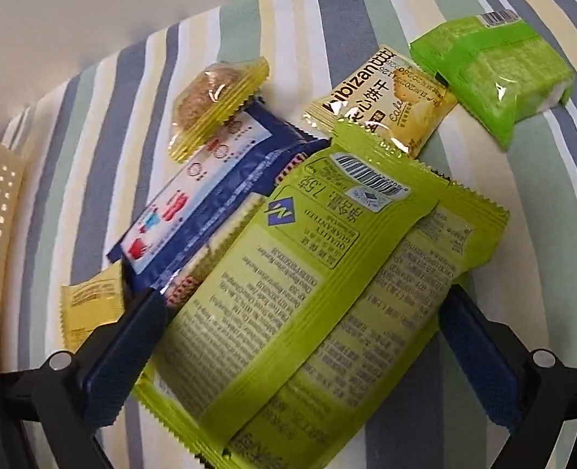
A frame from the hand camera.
Does the point at column 92, row 127 lie farther from the camera than the point at column 75, row 255? Return a boolean. True
Find the depth of the point at column 181, row 11. 20.9 cm.
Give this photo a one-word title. Snacks
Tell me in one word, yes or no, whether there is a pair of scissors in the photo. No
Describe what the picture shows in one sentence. Two dark gripper fingers are positioned on either side of a shiny green food packet, with several other wrapped snacks around it on a striped cloth.
Less than 20 cm between the lens and the blue biscuit pack at pixel column 205, row 188? Return a boolean. True
Does the gap between the lens and the point at column 181, row 25 exceed 13 cm? Return a boolean. True
